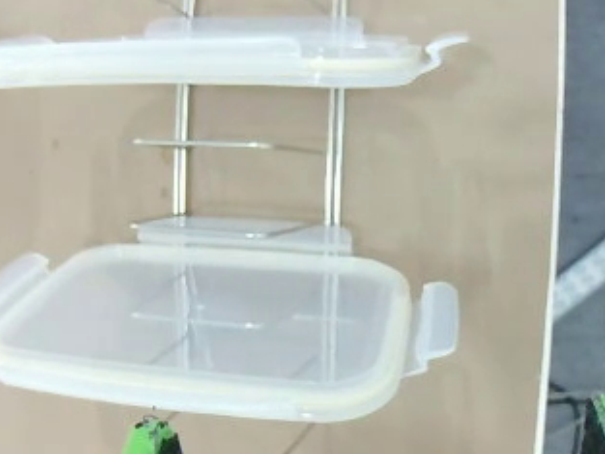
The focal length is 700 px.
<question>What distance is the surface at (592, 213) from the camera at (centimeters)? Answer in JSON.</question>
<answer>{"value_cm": 120}</answer>
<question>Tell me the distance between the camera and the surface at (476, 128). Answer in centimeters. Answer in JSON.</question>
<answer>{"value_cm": 37}</answer>
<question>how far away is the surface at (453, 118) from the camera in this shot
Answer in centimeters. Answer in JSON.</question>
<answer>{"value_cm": 37}</answer>
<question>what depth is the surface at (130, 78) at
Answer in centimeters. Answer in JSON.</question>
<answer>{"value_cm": 24}</answer>
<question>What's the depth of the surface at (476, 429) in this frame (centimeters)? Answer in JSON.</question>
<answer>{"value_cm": 39}</answer>
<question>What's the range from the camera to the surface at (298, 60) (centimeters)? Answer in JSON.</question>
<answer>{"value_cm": 24}</answer>
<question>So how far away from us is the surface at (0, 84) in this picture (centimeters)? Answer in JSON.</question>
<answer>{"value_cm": 27}</answer>
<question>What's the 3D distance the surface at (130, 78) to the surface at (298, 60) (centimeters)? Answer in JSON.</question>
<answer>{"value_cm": 6}</answer>
